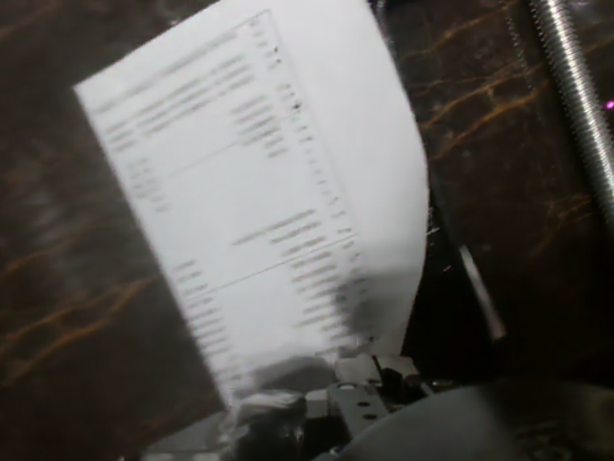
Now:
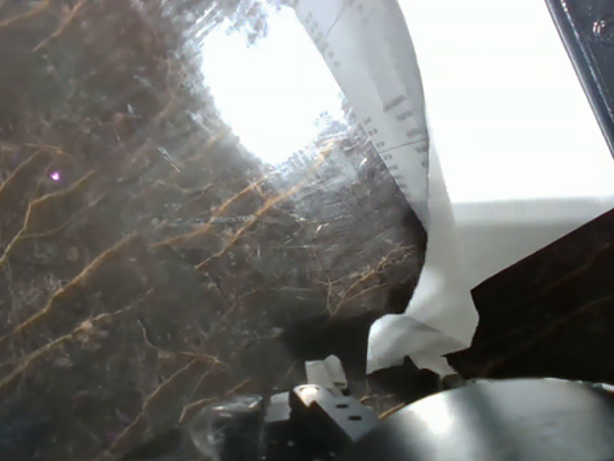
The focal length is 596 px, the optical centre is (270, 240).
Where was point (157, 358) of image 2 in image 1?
out of view
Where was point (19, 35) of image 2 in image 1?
out of view
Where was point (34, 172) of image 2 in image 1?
out of view
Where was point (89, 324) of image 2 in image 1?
out of view
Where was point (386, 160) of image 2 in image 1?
[182, 313]
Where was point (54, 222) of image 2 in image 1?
out of view
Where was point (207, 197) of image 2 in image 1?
out of view
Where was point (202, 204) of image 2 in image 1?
out of view
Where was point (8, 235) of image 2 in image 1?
out of view
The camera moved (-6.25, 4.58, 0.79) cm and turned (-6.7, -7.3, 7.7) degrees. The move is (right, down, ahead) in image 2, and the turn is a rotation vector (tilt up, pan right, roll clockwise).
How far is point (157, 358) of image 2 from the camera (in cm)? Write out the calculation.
Same point in image 1: out of view, so can't triangulate
Depth by eye ≈ 34.7 cm
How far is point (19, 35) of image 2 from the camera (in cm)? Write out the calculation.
Same point in image 1: out of view, so can't triangulate
Depth by eye ≈ 32.7 cm
